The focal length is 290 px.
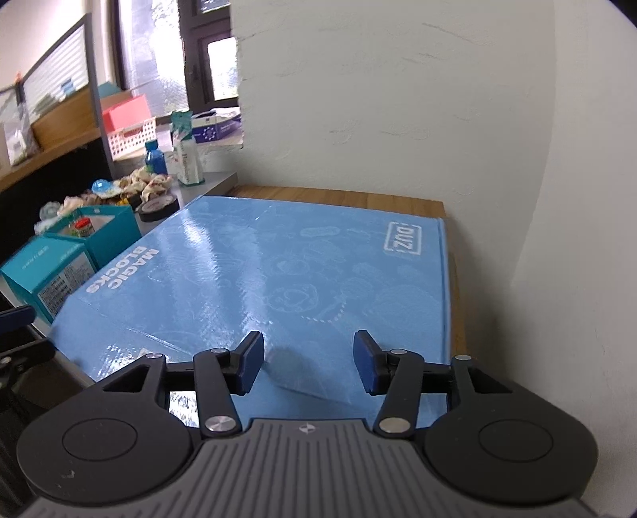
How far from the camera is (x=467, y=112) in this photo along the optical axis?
1.285ft

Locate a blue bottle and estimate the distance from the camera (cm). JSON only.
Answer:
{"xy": [153, 159], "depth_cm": 51.8}

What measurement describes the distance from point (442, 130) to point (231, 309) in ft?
1.44

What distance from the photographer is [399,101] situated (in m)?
0.42

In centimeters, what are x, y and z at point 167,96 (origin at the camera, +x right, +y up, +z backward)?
(-91.8, 109.4, -151.0)

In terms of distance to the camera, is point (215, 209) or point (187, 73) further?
point (187, 73)

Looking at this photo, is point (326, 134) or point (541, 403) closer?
point (541, 403)

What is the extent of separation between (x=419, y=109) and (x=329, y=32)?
0.20m

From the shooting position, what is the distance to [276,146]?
0.54 m

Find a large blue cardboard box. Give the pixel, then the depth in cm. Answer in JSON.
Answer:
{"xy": [302, 271], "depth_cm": 24.9}

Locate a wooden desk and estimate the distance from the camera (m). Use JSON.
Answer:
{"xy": [358, 197], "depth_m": 0.506}

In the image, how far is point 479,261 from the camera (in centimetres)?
53.8

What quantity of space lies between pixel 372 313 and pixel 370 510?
0.17 meters

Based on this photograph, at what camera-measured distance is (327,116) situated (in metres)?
0.48

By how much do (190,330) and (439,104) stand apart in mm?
480

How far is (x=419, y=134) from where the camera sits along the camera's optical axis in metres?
0.44

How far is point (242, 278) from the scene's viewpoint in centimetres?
24.6

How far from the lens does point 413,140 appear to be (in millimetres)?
454

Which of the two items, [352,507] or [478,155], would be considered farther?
[478,155]

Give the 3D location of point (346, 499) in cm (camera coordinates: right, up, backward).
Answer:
(0.6, -3.8, -3.7)

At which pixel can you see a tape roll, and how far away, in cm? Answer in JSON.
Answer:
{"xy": [157, 207], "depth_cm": 41.6}
